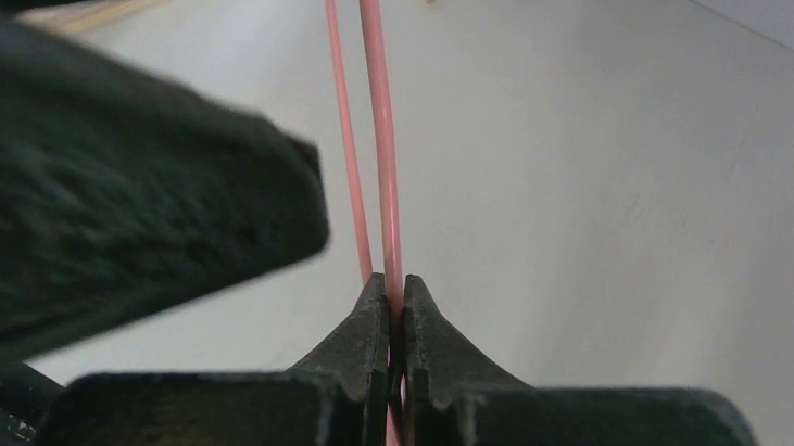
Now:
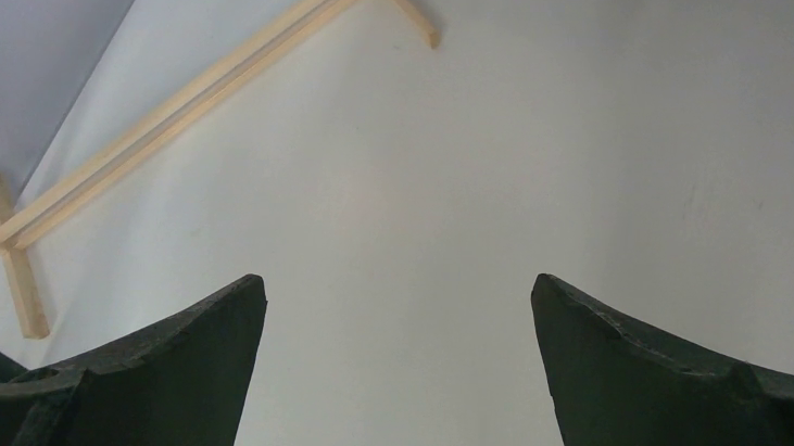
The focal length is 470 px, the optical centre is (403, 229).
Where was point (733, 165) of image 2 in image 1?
[672, 183]
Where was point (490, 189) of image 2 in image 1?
[464, 159]
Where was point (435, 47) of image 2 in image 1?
[430, 2]
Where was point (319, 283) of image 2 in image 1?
hidden
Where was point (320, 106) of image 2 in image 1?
[298, 32]
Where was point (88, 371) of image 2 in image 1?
on the gripper
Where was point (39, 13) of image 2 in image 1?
out of view
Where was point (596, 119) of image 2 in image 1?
[570, 115]
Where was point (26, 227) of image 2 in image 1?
out of view
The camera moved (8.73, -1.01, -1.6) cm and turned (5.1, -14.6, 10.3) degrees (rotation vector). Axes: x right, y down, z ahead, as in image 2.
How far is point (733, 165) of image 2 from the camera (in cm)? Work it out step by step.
Same point in image 1: (672, 183)
Lens distortion: small
Without the rotation = (672, 183) rotated by (-5.1, 14.6, -10.3) degrees = (845, 151)
Parallax in x = 845 - 733 = 112 px
Pixels from centre = 845 - 403 = 442 px
Depth = (focal length * move right - pixels from centre * move ahead) / parallax = (470 * 8.73 - 442 * (-1.6)) / 112 = (4103.1 - (-707.2)) / 112 = 4810.3 / 112 = 42.9 cm
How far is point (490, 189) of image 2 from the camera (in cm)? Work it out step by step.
Same point in image 1: (464, 159)
Lens distortion: small
Without the rotation = (464, 159) rotated by (-5.1, 14.6, -10.3) degrees = (580, 177)
Parallax in x = 580 - 490 = 90 px
Pixels from centre = 580 - 403 = 177 px
Depth = (focal length * move right - pixels from centre * move ahead) / parallax = (470 * 8.73 - 177 * (-1.6)) / 90 = (4103.1 - (-283.2)) / 90 = 4386.3 / 90 = 48.7 cm
